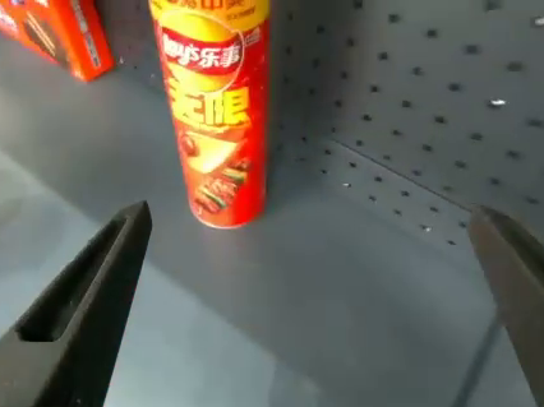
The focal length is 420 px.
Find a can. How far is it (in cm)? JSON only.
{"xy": [212, 32], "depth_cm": 21.8}
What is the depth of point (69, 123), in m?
0.425
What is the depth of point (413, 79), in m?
0.271
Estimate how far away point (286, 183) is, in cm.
41.4
